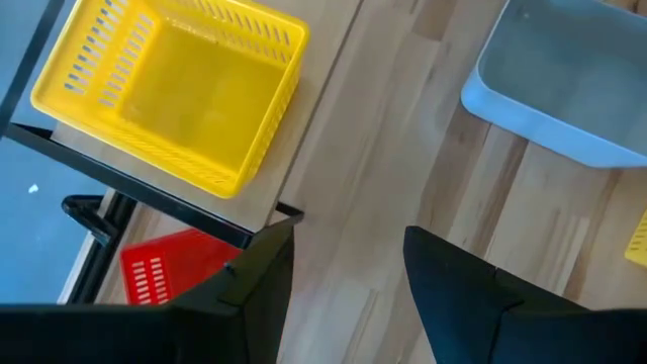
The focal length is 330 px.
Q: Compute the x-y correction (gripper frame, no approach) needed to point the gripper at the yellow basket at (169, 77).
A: 13.4 cm left, 4.7 cm up.
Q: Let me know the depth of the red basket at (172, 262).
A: 39.8 cm.
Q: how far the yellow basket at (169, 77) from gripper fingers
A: 22.4 cm.
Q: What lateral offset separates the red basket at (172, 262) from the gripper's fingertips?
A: 19.9 cm left.
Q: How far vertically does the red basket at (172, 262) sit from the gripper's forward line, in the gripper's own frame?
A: 17.0 cm down.
